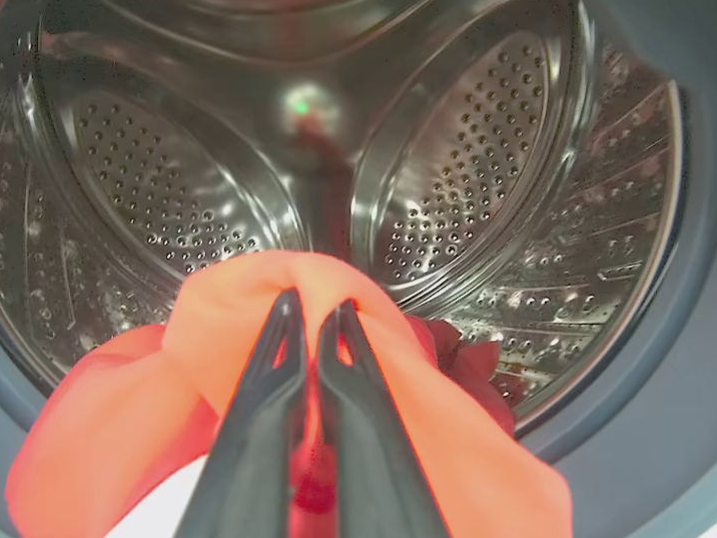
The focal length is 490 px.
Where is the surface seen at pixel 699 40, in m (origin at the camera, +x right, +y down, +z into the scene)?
(0.099, -0.067, 0.147)

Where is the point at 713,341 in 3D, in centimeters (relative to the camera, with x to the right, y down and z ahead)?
(12.4, 2.5, 18.0)

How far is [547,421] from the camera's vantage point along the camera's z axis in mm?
248

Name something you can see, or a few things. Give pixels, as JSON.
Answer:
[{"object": "clothes", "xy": [108, 445]}]

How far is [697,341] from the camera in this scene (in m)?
0.186

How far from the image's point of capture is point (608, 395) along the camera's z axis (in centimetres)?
22.2

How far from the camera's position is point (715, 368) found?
0.178m

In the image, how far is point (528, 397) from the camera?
271 millimetres

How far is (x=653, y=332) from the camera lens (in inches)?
8.24

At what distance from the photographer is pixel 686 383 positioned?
18.9 cm

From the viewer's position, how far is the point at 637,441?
20.2cm
